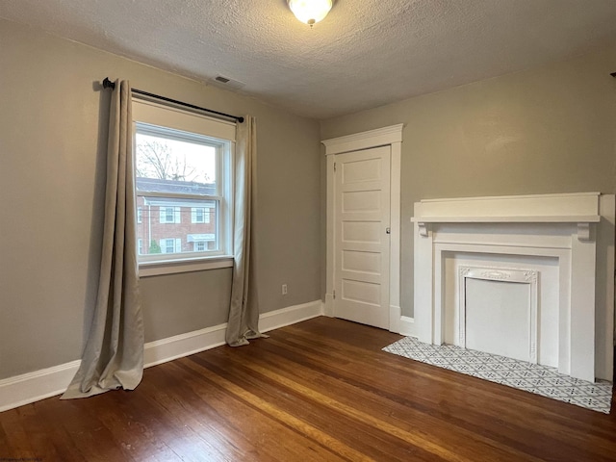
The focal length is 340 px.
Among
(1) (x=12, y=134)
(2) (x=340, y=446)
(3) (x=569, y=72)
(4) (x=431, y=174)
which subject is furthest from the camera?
(4) (x=431, y=174)

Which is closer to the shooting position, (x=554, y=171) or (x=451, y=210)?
(x=554, y=171)

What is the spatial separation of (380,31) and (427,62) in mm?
625

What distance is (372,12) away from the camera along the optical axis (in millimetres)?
2006

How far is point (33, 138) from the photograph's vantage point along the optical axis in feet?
7.14

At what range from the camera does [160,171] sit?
286cm

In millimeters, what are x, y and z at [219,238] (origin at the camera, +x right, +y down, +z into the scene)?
(-846, 69, 3279)

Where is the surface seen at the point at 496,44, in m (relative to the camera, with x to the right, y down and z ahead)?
(1.30, -1.29, 2.37)

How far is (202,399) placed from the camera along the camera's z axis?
2195 millimetres

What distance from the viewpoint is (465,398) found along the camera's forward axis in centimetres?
219

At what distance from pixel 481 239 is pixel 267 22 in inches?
92.3

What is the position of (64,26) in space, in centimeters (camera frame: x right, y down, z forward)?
(-153, -128, 214)

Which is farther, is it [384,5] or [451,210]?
[451,210]

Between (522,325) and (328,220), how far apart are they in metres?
2.19

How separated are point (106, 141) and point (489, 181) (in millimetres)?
3064

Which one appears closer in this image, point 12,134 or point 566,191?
point 12,134

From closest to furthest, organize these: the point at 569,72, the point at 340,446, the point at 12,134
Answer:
the point at 340,446, the point at 12,134, the point at 569,72

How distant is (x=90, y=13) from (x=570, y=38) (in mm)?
3033

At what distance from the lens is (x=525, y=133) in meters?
2.75

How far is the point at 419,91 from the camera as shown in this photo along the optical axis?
3227mm

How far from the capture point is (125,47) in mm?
2404

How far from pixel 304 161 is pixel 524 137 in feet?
7.05

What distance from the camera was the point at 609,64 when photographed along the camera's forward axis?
94.3 inches
